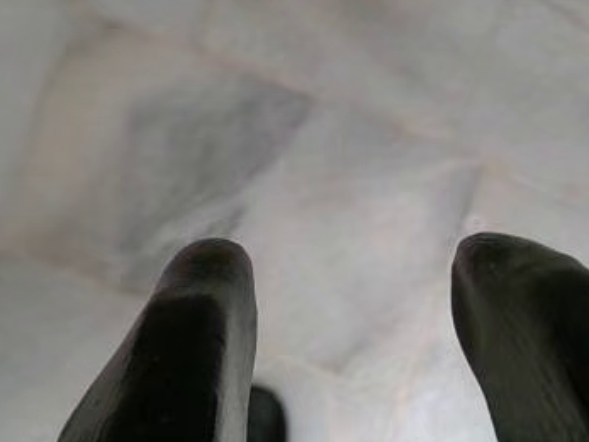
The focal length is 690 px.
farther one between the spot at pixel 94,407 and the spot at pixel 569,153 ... the spot at pixel 569,153
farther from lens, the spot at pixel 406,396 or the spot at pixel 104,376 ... the spot at pixel 406,396
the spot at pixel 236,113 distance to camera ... 27.1 inches
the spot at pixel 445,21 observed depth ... 28.1 inches
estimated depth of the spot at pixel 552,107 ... 27.8 inches
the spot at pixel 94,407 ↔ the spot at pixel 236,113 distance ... 25.1 inches
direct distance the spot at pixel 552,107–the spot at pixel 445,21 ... 5.6 inches
